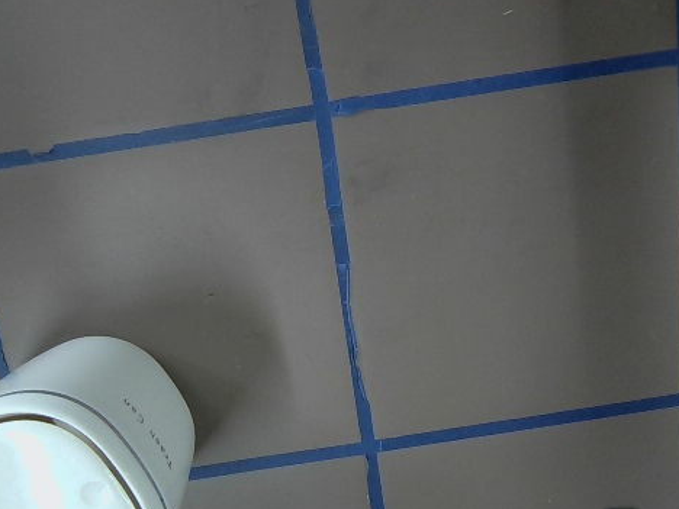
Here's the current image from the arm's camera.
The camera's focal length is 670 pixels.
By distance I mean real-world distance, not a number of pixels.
Q1. Compute the norm of the vector from pixel (x=13, y=215) to pixel (x=491, y=408).
A1. 34.8cm

Q2. Work out how far pixel (x=348, y=23) is from the camera's viewpoint.
A2. 41.9cm

Q3. I'd like the distance from the camera to pixel (x=639, y=212).
A3. 44.8cm

Q4. Any idea how far pixel (x=348, y=23) is from pixel (x=509, y=396)?
A4. 27.4cm

Q5. Give me the range from the camera to pixel (x=499, y=193).
A5. 44.3cm

